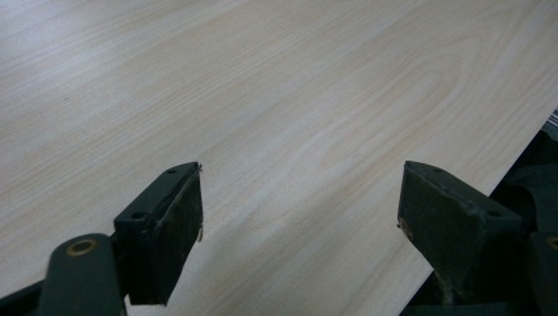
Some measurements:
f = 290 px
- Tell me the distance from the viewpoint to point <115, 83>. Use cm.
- Approximately 15.9 cm
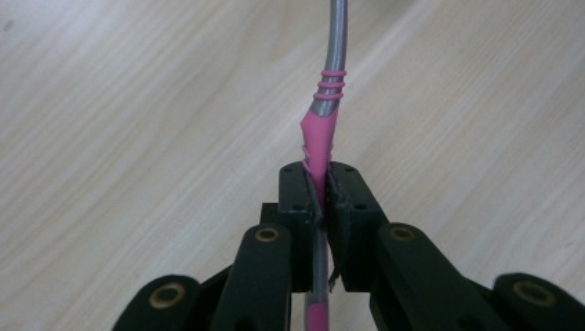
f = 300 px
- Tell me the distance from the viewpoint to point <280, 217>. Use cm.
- Approximately 7.5 cm
